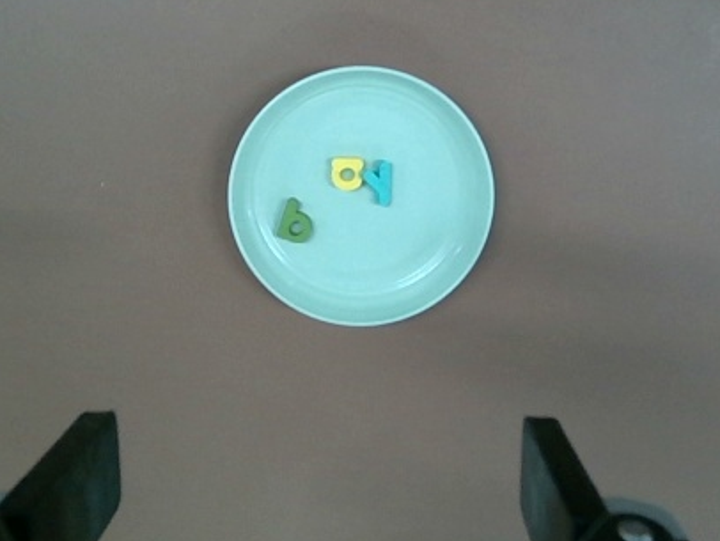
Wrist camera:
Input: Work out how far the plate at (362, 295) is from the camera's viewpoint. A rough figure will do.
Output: approximately 21 inches
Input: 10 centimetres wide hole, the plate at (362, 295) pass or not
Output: no
